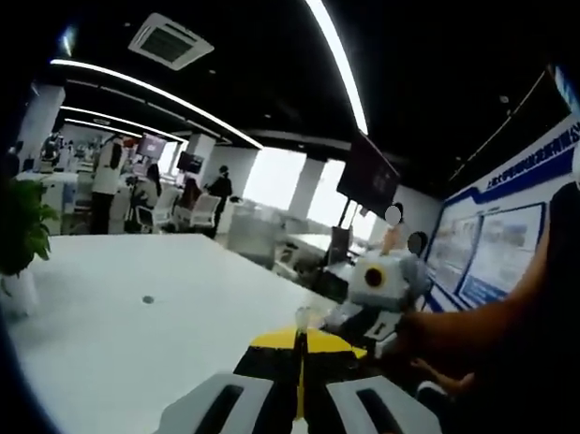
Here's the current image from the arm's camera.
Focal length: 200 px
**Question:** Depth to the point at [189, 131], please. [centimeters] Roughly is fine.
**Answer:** 547 cm from the camera.

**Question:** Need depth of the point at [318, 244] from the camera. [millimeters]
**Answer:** I'd say 2463 mm.

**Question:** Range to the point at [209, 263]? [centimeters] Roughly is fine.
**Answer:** That's 89 cm.

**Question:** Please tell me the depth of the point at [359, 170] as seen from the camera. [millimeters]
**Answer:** 961 mm from the camera.

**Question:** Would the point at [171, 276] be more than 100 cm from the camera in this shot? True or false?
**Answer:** False.

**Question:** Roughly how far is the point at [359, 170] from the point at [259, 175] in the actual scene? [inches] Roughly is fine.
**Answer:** Somewhere around 195 in.

